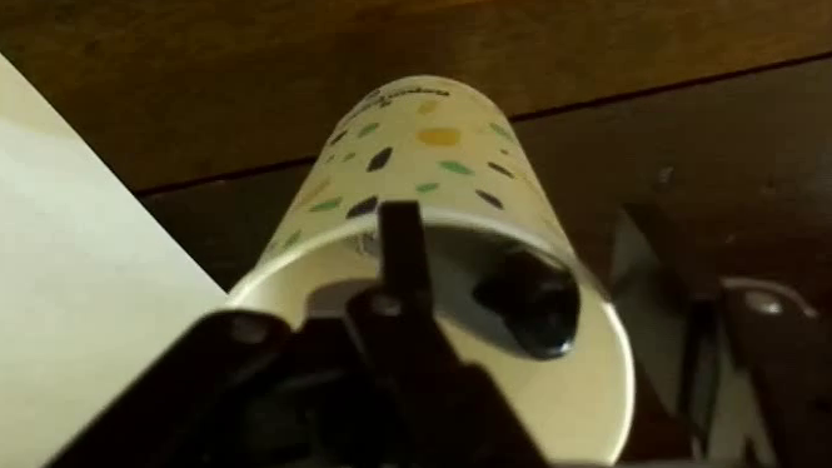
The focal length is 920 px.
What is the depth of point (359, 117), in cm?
26.1
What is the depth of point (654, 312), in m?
0.149
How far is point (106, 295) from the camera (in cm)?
32.7
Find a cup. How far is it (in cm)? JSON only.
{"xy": [432, 158], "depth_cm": 20.2}
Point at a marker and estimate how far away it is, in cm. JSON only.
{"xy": [539, 305], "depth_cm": 17.3}
